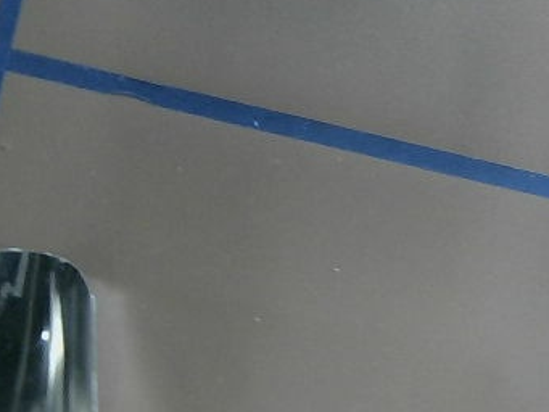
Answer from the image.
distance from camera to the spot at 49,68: 33.8cm
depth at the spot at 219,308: 33.2cm
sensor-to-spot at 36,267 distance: 32.2cm
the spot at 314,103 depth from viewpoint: 33.5cm
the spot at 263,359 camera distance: 33.0cm
